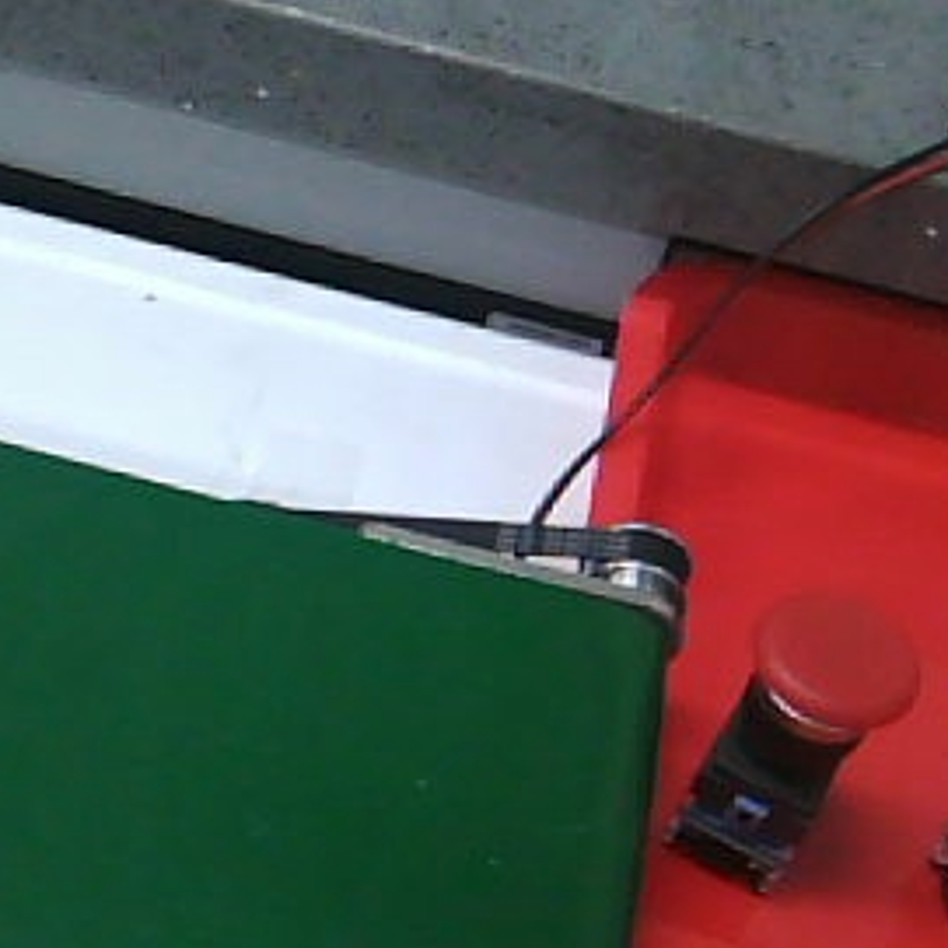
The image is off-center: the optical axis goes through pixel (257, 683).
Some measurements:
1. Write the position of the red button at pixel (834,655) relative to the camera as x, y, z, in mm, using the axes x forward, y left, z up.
(388, -129, 6)
